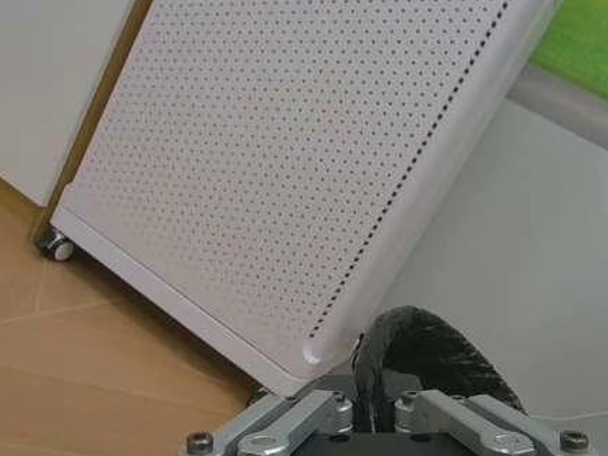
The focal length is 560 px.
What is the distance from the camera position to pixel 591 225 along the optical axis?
114.6cm

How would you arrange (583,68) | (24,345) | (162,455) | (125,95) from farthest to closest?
(583,68)
(125,95)
(24,345)
(162,455)

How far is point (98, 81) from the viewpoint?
99.8cm

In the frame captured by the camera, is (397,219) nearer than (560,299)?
Yes

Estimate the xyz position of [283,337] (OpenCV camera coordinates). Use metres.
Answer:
(-0.032, 0.173, 0.878)

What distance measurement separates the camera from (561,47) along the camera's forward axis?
3.823 feet

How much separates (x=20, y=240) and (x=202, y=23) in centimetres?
52.1

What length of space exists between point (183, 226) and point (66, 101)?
1.049 feet

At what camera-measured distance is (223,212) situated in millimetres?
913

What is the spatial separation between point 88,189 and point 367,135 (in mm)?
518

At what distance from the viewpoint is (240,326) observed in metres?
0.906

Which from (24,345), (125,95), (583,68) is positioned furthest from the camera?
(583,68)

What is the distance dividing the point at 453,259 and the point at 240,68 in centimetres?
65.1

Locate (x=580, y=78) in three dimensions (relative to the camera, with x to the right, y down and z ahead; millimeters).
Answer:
(580, -314, 1152)

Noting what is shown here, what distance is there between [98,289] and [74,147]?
0.258 m

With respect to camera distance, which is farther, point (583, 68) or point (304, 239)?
point (583, 68)

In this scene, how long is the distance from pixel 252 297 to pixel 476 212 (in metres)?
0.597

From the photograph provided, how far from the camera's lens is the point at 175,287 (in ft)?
3.122

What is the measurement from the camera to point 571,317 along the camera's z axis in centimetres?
116.2

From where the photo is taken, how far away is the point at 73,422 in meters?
0.706

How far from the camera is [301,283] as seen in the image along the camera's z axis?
33.99 inches

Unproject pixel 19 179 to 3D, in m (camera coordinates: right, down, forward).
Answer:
(-0.522, -0.088, 1.061)

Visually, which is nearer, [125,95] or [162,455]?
[162,455]
